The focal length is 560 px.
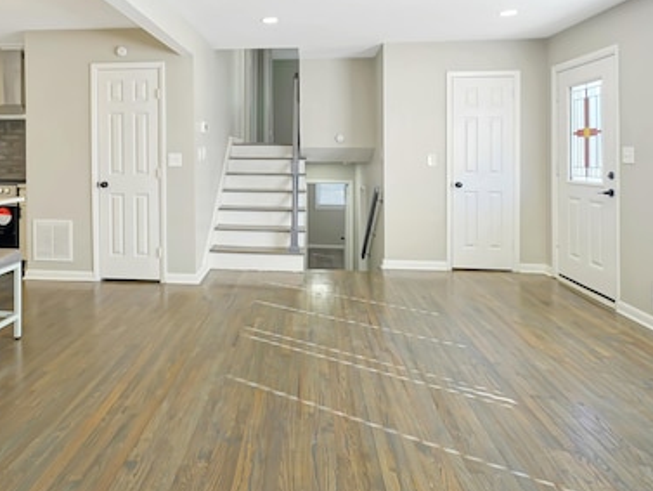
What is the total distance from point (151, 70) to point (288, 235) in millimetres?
2308

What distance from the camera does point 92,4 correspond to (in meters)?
4.11

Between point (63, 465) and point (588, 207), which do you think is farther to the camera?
point (588, 207)

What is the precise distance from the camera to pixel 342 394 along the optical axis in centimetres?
291

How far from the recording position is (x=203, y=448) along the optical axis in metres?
2.31

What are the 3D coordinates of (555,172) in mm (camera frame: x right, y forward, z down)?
(2191, 5808, -726)

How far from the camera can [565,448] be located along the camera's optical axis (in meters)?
2.50

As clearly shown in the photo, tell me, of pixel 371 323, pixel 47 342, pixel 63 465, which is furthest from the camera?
pixel 371 323

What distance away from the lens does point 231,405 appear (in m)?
2.73

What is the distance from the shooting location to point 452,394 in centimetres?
298

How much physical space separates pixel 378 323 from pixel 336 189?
6.28 meters

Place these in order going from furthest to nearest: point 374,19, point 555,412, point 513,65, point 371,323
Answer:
point 513,65, point 374,19, point 371,323, point 555,412

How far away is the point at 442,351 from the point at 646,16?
2816 mm

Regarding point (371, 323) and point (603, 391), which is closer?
point (603, 391)

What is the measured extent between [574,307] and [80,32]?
4939 millimetres

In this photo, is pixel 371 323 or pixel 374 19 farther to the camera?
pixel 374 19

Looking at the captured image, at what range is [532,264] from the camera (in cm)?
609

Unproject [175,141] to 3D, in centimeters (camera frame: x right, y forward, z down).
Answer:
(-144, 516, -99)

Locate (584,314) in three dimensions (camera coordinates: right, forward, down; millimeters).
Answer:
(1910, 4598, 506)

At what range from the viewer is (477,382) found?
316 centimetres

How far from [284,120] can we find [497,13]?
563cm

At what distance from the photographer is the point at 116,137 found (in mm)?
5111

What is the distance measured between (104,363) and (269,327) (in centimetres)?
121
